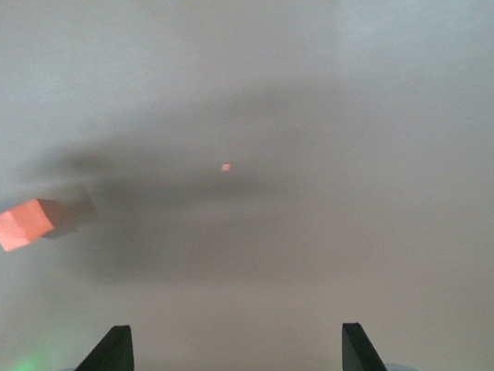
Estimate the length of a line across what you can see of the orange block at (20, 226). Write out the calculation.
Physical size ≈ 6.1 cm
Endpoints: (12, 209), (29, 243)
Size in the image = √((29 - 12)² + (243 - 209)²) = 38 px
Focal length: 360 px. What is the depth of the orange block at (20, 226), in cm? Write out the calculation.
Depth = focal length × physical size / size in the image = 360 × 6.1 / 38 = 57.8 cm
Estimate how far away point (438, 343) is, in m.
0.588
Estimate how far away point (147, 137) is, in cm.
55.9
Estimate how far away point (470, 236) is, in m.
0.512
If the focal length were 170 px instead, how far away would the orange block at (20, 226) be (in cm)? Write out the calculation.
Depth = focal length × physical size / size in the image = 170 × 6.1 / 38 = 27.3 cm
